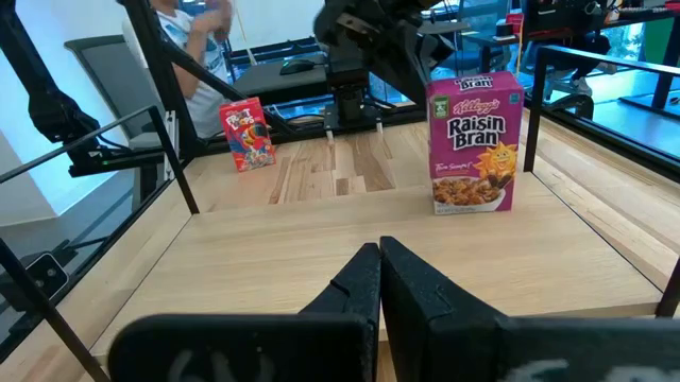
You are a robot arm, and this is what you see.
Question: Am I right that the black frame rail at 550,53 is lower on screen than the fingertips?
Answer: No.

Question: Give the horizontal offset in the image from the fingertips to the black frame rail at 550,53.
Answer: In the left-right direction, the black frame rail at 550,53 is displaced from the claw by 18.1 cm right.

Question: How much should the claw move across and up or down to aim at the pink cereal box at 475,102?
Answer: To point right at the pink cereal box at 475,102, I need to shift 9.5 cm right and 2.6 cm up.

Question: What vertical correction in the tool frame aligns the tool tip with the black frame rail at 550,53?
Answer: In the end effector frame, the vertical misalignment between the approach axis and the black frame rail at 550,53 is 6.5 cm up.

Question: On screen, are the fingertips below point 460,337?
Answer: No.

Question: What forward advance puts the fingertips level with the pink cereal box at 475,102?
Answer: The forward distance from the fingertips along the gripper's pointing direction to the pink cereal box at 475,102 is 19.5 cm.

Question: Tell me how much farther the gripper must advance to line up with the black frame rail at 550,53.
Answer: Along the gripper's pointing direction, the black frame rail at 550,53 lies ahead of the fingertips by 25.2 cm.

